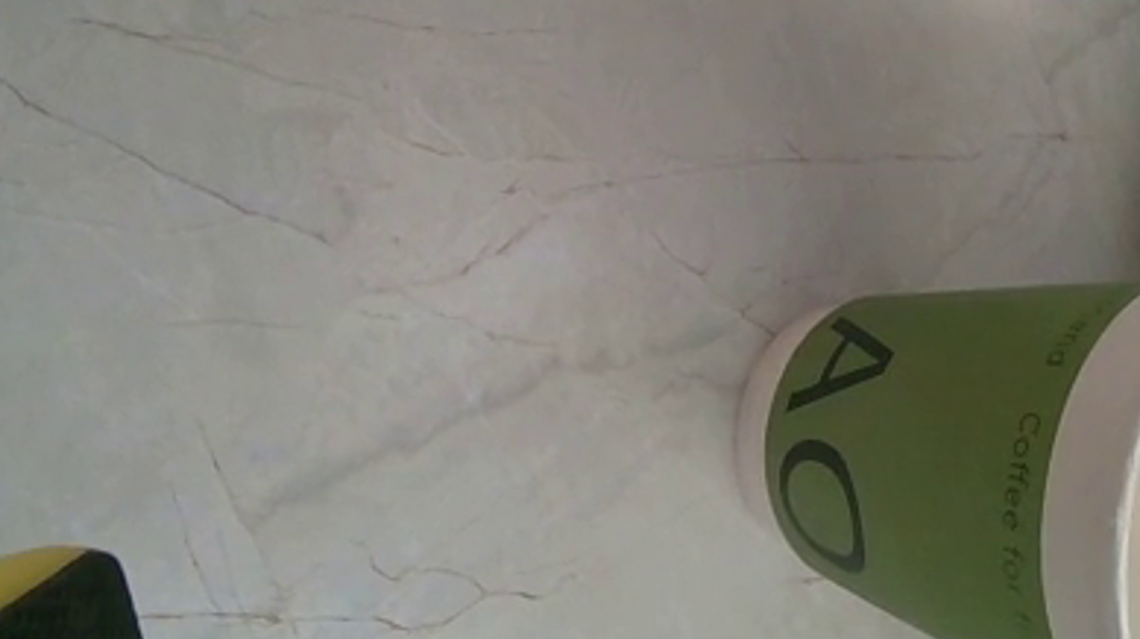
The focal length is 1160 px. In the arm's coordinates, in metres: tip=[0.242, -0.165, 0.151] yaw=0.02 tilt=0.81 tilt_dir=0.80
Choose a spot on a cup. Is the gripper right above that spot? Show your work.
Cup: pixel (1062, 476)
Going straight down, the gripper lands at: (240, 426)
Gap right in the image ≈ 0.092 m
Gap up in the image ≈ -0.005 m
Image right, in the arm's axes = (cos(yaw), sin(yaw)) = (cos(0.02), sin(0.02)) = (1.000, 0.020)
Image up, in the arm's axes = (-sin(yaw), cos(yaw)) = (-0.020, 1.000)
Move = gap right · image right + gap up · image up = 0.092 · (1.000, 0.020) + (-0.005) · (-0.020, 1.000) = (0.092, -0.003) m
Goal = tip + move = (0.242, -0.165) + (0.092, -0.003) = (0.334, -0.168) m
Length of the move = √(0.092² + (-0.003)²) = 0.092 m
Lined up (within 0.02 m)? 0.092 ≥ 0.02, so no
